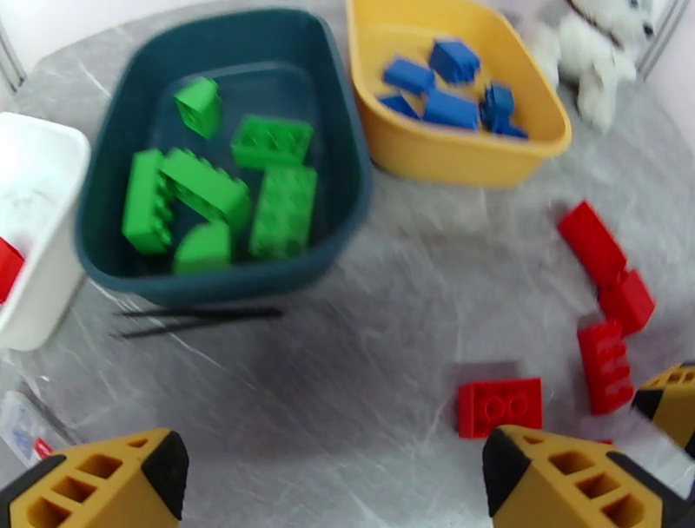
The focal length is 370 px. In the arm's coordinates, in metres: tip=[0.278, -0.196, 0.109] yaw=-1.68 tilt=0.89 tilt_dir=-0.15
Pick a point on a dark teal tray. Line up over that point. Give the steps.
Dark teal tray: at (271, 59)
Where the gripper would land: (330, 436)
Error right in the image ≈ -0.058 m
Error up in the image ≈ 0.296 m
Image right, in the arm's axes = (cos(yaw), sin(yaw)) = (cos(-1.68), sin(-1.68)) = (-0.109, -0.994)
Image up, in the arm's axes = (-sin(yaw), cos(yaw)) = (0.994, -0.109)
Move = error right × image right + error up × image up = -0.058 × (-0.109, -0.994) + 0.296 × (0.994, -0.109) = (0.301, 0.025) m
Target = tip + move = (0.278, -0.196) + (0.301, 0.025) = (0.579, -0.171) m
Length of the move = √(0.301² + 0.025²) = 0.302 m
Lined up already (within 0.02 m)? 0.302 ≥ 0.02, so no
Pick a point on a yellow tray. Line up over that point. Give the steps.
Yellow tray: at (387, 28)
Where the gripper would land: (330, 436)
Error right in the image ≈ 0.055 m
Error up in the image ≈ 0.380 m
Image right, in the arm's axes = (cos(yaw), sin(yaw)) = (cos(-1.68), sin(-1.68)) = (-0.109, -0.994)
Image up, in the arm's axes = (-sin(yaw), cos(yaw)) = (0.994, -0.109)
Move = error right × image right + error up × image up = 0.055 × (-0.109, -0.994) + 0.380 × (0.994, -0.109) = (0.372, -0.096) m
Target = tip + move = (0.278, -0.196) + (0.372, -0.096) = (0.650, -0.292) m
Length of the move = √(0.372² + (-0.096)²) = 0.384 m
Lined up already (within 0.02 m)? 0.384 ≥ 0.02, so no
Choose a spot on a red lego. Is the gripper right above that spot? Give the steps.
Red lego: at (510, 402)
Where the gripper would land: (330, 436)
Error right in the image ≈ 0.099 m
Error up in the image ≈ 0.013 m
Image right, in the arm's axes = (cos(yaw), sin(yaw)) = (cos(-1.68), sin(-1.68)) = (-0.109, -0.994)
Image up, in the arm's axes = (-sin(yaw), cos(yaw)) = (0.994, -0.109)
Move = error right × image right + error up × image up = 0.099 × (-0.109, -0.994) + 0.013 × (0.994, -0.109) = (0.002, -0.100) m
Target = tip + move = (0.278, -0.196) + (0.002, -0.100) = (0.280, -0.296) m
Length of the move = √(0.002² + (-0.100)²) = 0.100 m
Lined up (within 0.02 m)? 0.100 ≥ 0.02, so no
